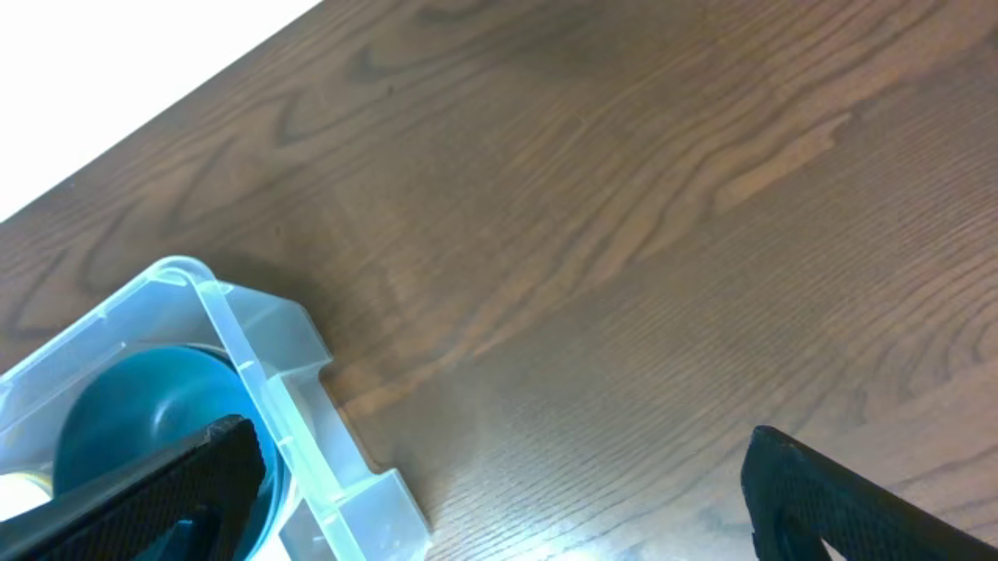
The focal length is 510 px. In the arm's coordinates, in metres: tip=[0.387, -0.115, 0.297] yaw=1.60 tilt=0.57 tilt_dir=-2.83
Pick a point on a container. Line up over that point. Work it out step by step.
Container: pixel (359, 521)
Where the gripper would land: (565, 369)
Error right in the picture ≈ -0.124 m
Error up in the picture ≈ -0.090 m
Picture right, in the arm's axes = (cos(yaw), sin(yaw)) = (cos(1.60), sin(1.60)) = (-0.029, 1.000)
Picture up, in the arm's axes = (-sin(yaw), cos(yaw)) = (-1.000, -0.029)
Move = error right × picture right + error up × picture up = -0.124 × (-0.029, 1.000) + (-0.090) × (-1.000, -0.029) = (0.094, -0.121) m
Target = tip + move = (0.387, -0.115) + (0.094, -0.121) = (0.481, -0.236) m
Distance to move = √(0.094² + (-0.121)²) = 0.153 m
Lined up already (within 0.02 m)? 0.153 ≥ 0.02, so no
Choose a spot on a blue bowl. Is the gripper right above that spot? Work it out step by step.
Blue bowl: pixel (172, 388)
Where the gripper would land: (565, 369)
Error right in the picture ≈ -0.298 m
Error up in the picture ≈ -0.017 m
Picture right, in the arm's axes = (cos(yaw), sin(yaw)) = (cos(1.60), sin(1.60)) = (-0.029, 1.000)
Picture up, in the arm's axes = (-sin(yaw), cos(yaw)) = (-1.000, -0.029)
Move = error right × picture right + error up × picture up = -0.298 × (-0.029, 1.000) + (-0.017) × (-1.000, -0.029) = (0.026, -0.298) m
Target = tip + move = (0.387, -0.115) + (0.026, -0.298) = (0.413, -0.413) m
Distance to move = √(0.026² + (-0.298)²) = 0.299 m
Lined up (within 0.02 m)? 0.299 ≥ 0.02, so no
